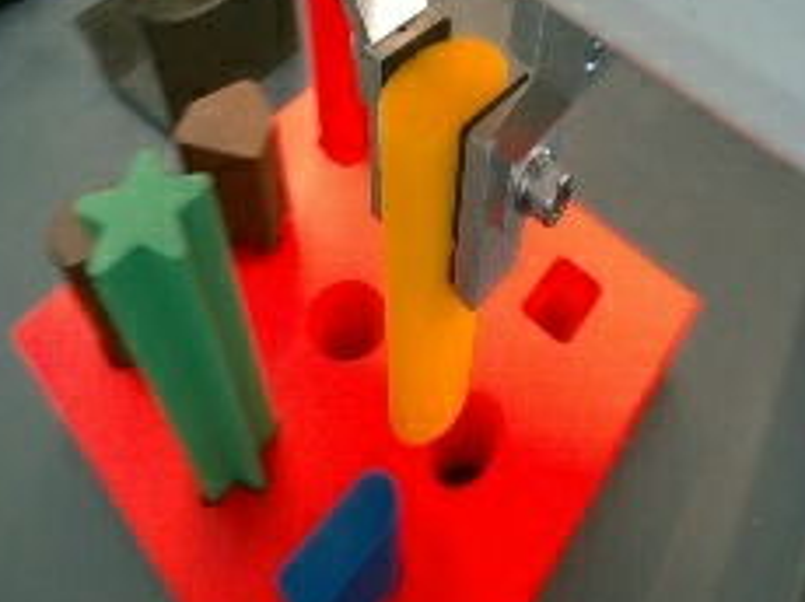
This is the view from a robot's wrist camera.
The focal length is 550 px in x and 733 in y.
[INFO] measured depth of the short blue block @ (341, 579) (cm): 15
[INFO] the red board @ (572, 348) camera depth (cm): 25
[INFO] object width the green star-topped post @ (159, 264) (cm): 4
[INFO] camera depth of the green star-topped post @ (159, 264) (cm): 14
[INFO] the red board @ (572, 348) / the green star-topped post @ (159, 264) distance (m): 0.18
